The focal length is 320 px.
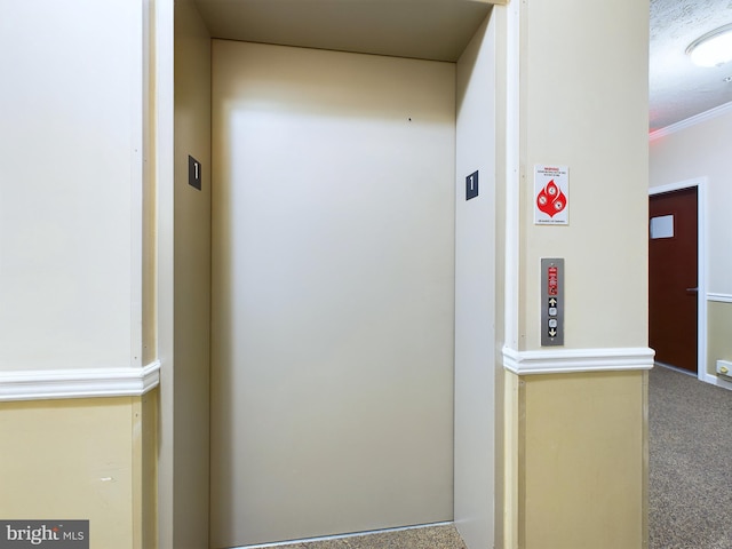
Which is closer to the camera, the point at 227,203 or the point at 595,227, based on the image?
the point at 595,227

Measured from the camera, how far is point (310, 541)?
4.84 feet

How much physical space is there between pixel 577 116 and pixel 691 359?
12.6 ft

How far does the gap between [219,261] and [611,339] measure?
1611 mm

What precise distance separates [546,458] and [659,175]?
4.11 m

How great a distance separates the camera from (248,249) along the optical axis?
4.71 feet

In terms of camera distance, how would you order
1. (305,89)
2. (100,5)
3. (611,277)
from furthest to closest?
(305,89) > (611,277) > (100,5)

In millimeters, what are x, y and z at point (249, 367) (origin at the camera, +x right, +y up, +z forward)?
(-519, -417, 1443)

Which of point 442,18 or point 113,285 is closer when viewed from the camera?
point 113,285

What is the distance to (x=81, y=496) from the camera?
100cm

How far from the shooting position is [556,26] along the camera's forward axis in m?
1.17

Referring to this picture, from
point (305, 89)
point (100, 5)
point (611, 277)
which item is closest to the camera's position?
point (100, 5)

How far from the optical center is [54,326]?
0.98 m

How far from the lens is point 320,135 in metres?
1.47

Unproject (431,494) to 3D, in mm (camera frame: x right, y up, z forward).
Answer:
(319, -1067, 1564)

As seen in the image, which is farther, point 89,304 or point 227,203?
point 227,203

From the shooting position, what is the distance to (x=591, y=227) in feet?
3.92

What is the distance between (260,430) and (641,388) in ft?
5.15

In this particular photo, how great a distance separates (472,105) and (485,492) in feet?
5.18

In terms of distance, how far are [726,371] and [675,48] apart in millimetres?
2880

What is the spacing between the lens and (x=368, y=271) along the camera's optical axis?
1513mm

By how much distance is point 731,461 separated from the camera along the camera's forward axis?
200 centimetres

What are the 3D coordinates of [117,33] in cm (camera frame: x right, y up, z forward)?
(-76, 73, 98)
